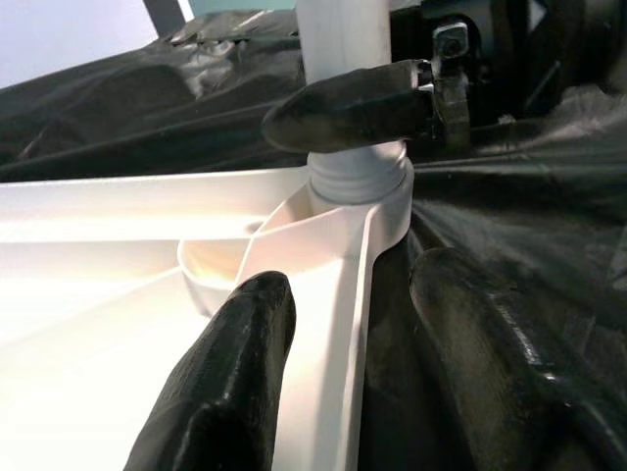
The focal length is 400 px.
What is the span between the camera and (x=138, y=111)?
350 millimetres

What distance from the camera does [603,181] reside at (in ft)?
0.703

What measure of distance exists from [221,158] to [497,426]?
0.250 meters

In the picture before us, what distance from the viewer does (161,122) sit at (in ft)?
1.083

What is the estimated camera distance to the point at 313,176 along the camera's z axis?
0.603 ft

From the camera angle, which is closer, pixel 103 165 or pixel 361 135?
pixel 361 135

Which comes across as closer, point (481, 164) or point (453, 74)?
point (453, 74)

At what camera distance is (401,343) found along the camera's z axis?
0.520ft

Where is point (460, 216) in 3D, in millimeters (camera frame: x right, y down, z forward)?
(78, -11, 214)

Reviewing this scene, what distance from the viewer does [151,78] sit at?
0.400 meters

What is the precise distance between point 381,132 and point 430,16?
45 millimetres

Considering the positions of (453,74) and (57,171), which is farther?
(57,171)

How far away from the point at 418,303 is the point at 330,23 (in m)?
0.103

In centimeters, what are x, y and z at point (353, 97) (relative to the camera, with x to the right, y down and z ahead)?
(1.3, -4.8, 13.7)

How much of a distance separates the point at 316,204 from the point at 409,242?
0.051 m

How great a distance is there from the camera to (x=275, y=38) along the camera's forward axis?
17.49 inches

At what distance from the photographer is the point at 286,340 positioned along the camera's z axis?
9.1 centimetres

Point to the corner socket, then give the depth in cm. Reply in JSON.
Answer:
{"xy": [358, 181], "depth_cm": 16.9}
